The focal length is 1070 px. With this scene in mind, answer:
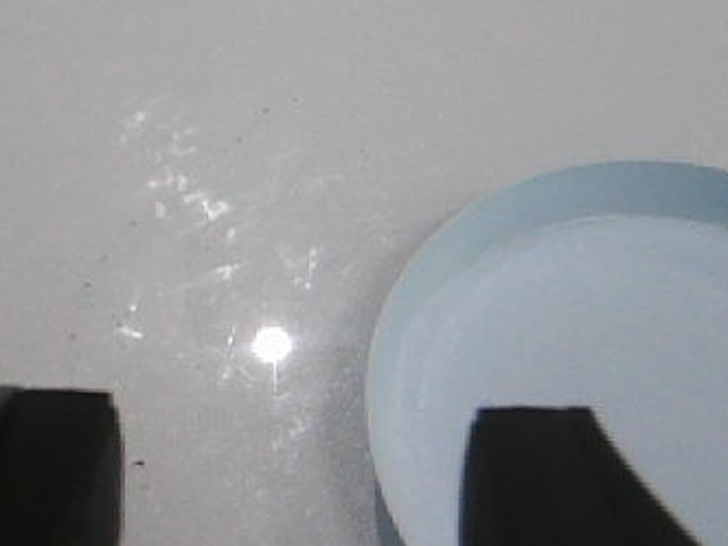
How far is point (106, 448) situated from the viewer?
106 millimetres

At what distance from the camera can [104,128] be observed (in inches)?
16.14

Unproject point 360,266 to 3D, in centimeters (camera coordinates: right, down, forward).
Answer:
(-0.1, -0.2, 37.3)

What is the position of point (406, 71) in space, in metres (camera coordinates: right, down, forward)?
(0.017, -0.080, 0.425)

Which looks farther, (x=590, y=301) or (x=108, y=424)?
(x=590, y=301)

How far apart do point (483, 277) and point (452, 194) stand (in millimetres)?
37

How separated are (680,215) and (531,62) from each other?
88 millimetres

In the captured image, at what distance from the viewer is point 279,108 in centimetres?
41.5

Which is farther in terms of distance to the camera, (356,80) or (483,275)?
(356,80)

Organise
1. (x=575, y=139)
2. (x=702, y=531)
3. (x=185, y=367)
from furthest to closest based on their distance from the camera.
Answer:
1. (x=575, y=139)
2. (x=185, y=367)
3. (x=702, y=531)

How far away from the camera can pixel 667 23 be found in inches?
17.25

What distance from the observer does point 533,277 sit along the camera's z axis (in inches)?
14.56

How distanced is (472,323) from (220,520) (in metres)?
0.10

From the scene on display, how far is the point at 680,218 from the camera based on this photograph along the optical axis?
0.38 meters

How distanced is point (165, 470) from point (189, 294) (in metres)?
0.06

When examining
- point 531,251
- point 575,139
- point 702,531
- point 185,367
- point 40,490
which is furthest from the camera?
point 575,139

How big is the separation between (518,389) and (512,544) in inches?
9.96

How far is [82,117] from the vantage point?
413 millimetres

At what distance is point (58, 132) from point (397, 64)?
0.447 ft

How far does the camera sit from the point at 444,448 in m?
0.33

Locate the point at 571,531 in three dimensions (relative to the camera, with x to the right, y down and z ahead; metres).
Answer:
(0.018, 0.022, 0.095)

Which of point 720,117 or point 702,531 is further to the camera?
point 720,117

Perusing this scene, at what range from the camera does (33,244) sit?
379 millimetres
